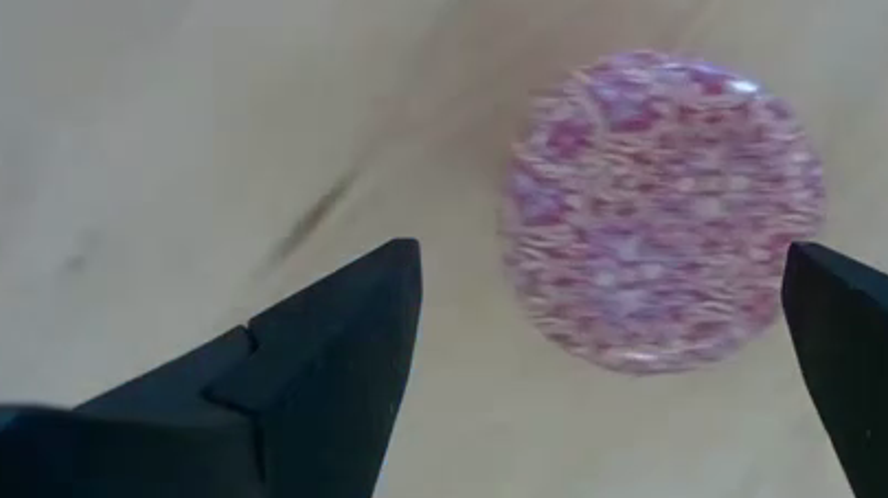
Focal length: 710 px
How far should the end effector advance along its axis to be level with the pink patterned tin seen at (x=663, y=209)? Approximately 1.7cm
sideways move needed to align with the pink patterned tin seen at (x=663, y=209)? Right: 1.2cm
